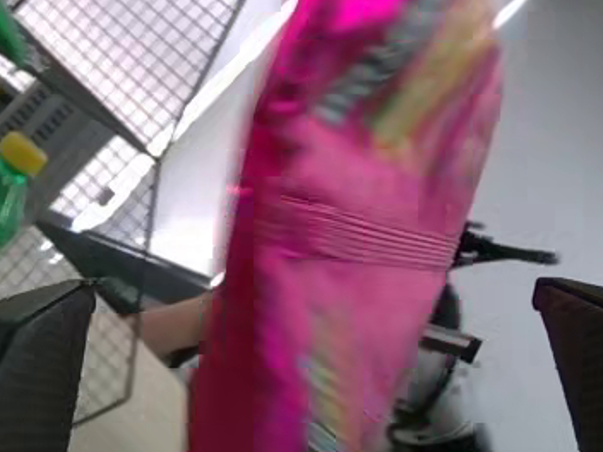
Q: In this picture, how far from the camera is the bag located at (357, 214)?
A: 0.131 m
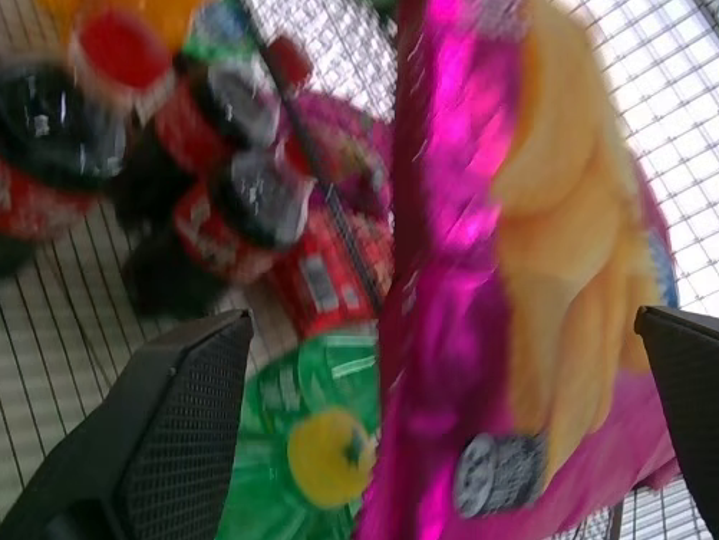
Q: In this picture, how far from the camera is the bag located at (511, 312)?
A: 0.102 m
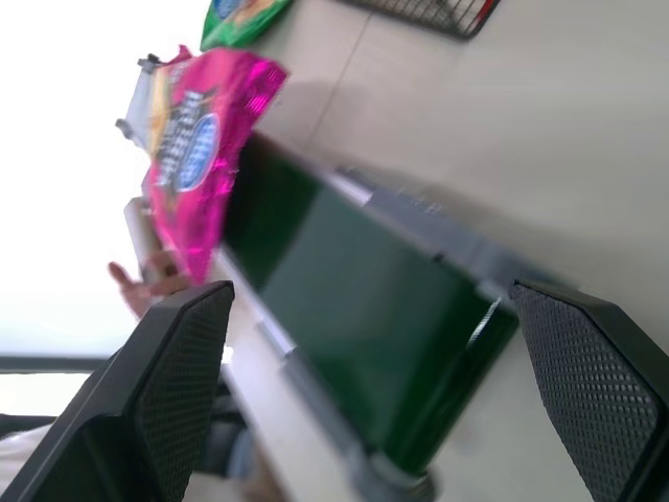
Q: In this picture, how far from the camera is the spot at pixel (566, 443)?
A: 0.079 m
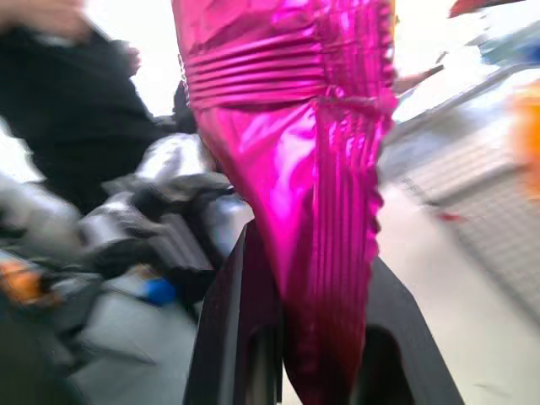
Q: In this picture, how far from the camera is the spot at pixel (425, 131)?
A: 0.570 m
